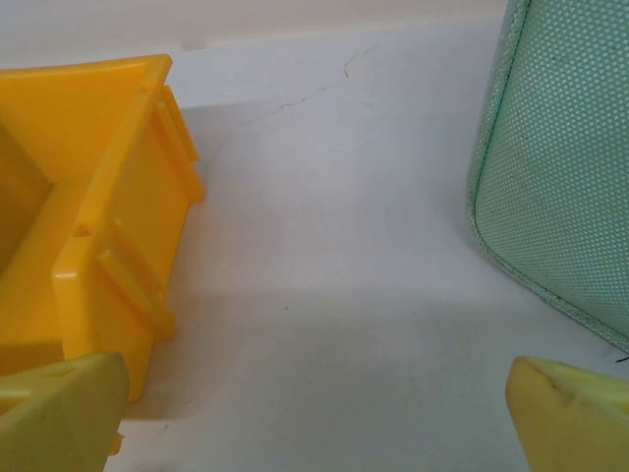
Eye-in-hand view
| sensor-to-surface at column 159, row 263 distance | 19 cm |
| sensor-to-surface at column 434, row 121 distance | 27 cm |
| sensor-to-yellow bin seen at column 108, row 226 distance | 13 cm |
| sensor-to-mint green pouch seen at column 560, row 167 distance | 13 cm |
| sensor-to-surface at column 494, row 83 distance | 13 cm |
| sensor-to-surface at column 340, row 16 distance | 38 cm |
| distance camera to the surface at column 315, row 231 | 22 cm |
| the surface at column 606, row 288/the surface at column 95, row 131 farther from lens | the surface at column 95, row 131 |
